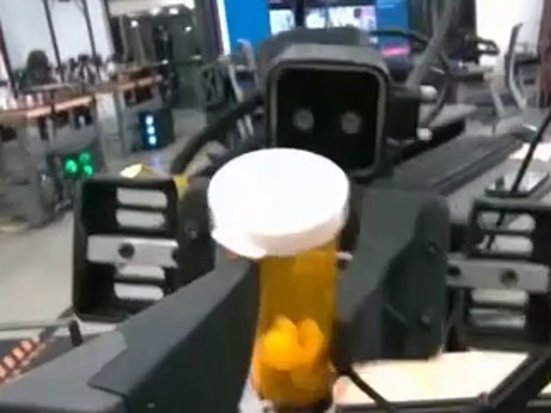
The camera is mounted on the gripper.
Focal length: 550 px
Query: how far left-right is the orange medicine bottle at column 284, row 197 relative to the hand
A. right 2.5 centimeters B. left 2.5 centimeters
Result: B
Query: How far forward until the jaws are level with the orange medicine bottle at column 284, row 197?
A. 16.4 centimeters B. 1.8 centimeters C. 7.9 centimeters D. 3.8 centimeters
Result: B
